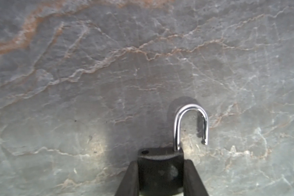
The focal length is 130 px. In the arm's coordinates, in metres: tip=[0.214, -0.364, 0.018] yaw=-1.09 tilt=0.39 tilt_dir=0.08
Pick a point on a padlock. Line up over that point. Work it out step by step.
Padlock: at (159, 174)
Going straight down, the gripper lands at: (156, 170)
Error right in the picture ≈ 0.001 m
Error up in the picture ≈ 0.003 m
Picture right, in the arm's axes = (cos(yaw), sin(yaw)) = (cos(-1.09), sin(-1.09)) = (0.462, -0.887)
Picture up, in the arm's axes = (-sin(yaw), cos(yaw)) = (0.887, 0.462)
Move = error right × picture right + error up × picture up = 0.001 × (0.462, -0.887) + 0.003 × (0.887, 0.462) = (0.003, 0.000) m
New position = tip + move = (0.214, -0.364) + (0.003, 0.000) = (0.217, -0.364) m
Length of the move = √(0.003² + 0.000²) = 0.003 m
Lined up before moving (within 0.02 m)? 0.003 < 0.02, so yes
